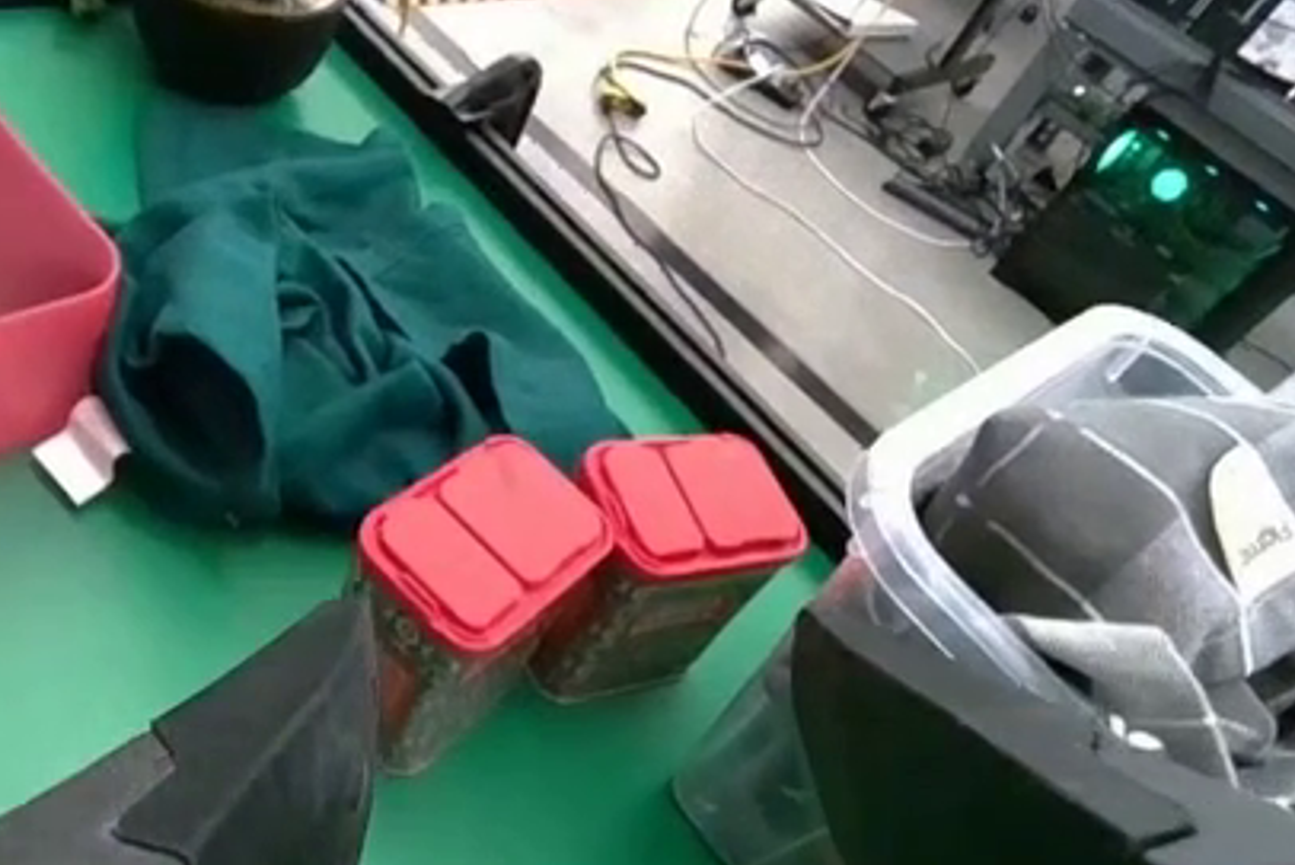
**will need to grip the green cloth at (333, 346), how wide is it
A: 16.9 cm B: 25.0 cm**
A: 16.9 cm

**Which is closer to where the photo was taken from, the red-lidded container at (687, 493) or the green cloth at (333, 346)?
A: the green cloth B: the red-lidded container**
B: the red-lidded container

